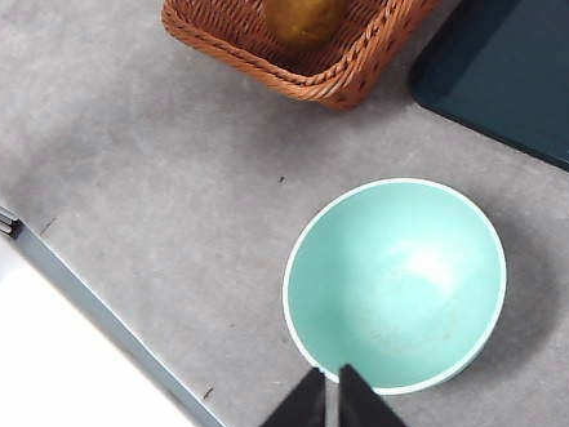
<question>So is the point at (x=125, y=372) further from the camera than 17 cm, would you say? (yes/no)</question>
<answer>yes</answer>
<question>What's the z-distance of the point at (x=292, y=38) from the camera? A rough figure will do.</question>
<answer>roughly 45 cm</answer>
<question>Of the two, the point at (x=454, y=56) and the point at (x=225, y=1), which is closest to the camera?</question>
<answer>the point at (x=454, y=56)</answer>
